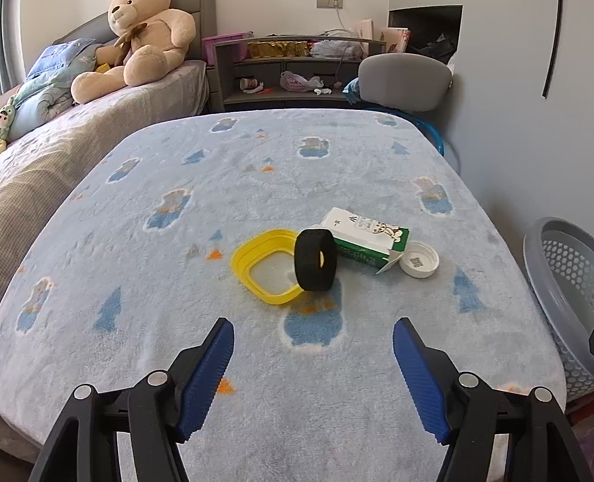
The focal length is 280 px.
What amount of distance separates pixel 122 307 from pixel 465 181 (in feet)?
3.296

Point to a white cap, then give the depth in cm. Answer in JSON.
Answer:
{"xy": [420, 259], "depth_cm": 25.3}

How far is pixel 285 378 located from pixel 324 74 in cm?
161.7

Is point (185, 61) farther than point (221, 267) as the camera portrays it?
Yes

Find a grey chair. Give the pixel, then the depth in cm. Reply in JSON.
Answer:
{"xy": [404, 83], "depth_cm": 80.9}

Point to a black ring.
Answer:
(315,259)

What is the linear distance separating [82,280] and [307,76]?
1549 millimetres

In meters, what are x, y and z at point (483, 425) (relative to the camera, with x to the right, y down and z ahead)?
(0.048, 0.047, 0.048)

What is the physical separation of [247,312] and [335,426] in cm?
11.3

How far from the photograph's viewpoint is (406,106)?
35.59 inches

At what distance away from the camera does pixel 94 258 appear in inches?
10.62

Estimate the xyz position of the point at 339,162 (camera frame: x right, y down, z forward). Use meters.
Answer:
(0.062, -0.116, 0.397)

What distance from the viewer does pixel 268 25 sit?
144.0 cm

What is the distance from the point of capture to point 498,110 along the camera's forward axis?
587 mm

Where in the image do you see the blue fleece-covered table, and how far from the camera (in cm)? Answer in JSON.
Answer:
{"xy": [176, 312], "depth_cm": 21.9}

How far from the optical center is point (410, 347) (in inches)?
3.66

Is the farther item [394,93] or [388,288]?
[394,93]

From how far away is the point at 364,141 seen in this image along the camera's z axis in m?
0.456

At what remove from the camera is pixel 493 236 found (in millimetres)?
279

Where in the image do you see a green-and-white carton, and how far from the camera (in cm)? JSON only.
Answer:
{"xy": [366, 240], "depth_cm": 23.8}

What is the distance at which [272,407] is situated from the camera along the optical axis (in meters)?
0.162

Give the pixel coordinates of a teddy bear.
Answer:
(140, 28)

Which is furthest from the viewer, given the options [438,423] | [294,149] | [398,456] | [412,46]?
[412,46]
